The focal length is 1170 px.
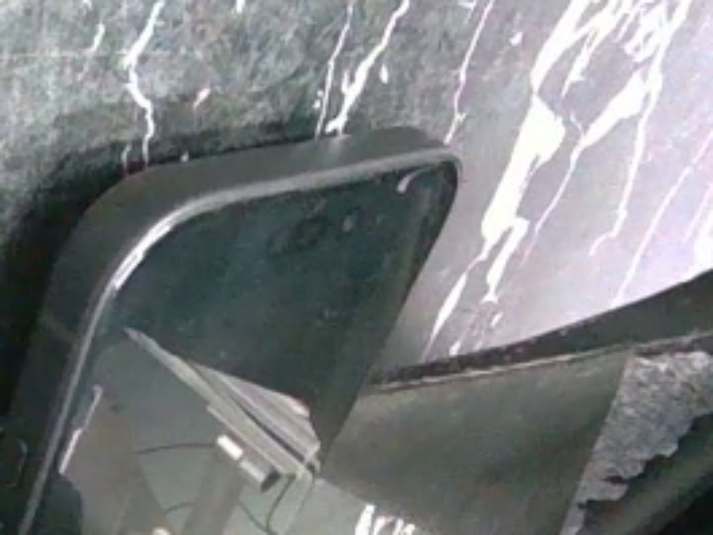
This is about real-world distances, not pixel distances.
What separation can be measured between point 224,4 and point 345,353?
6.9 centimetres

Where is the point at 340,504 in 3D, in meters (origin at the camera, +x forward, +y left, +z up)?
(0.234, 0.003, -0.047)

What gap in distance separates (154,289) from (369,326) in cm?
6.0

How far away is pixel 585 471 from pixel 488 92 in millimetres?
69

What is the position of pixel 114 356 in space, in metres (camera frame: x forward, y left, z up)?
(0.130, 0.027, -0.010)

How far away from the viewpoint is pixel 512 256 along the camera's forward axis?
237mm

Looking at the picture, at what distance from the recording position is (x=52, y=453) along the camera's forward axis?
0.429 ft

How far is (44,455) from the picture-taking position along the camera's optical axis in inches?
5.13

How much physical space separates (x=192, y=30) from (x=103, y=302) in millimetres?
31

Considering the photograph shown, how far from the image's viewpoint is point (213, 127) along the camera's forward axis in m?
0.14

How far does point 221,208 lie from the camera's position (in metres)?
0.12

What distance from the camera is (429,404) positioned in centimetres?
19.7

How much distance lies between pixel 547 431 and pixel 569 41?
0.06m

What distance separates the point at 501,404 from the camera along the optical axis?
0.661 feet

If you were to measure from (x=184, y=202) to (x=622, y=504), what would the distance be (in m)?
0.12

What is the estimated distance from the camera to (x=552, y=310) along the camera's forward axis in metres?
0.28

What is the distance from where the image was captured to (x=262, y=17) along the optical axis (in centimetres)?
13.5

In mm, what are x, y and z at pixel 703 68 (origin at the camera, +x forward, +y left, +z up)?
(264, -66, 38)
